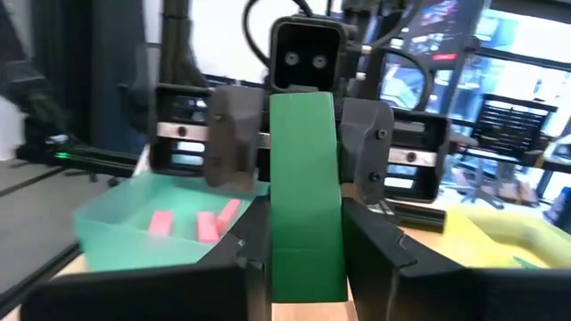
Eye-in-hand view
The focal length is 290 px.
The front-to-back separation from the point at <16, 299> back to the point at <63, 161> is 28.4 cm.
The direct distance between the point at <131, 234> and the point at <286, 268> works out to 26.6 cm.
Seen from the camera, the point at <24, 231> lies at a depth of 159.3 cm.
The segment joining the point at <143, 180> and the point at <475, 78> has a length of 396.3 cm.
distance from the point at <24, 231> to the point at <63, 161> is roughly 152.6 cm
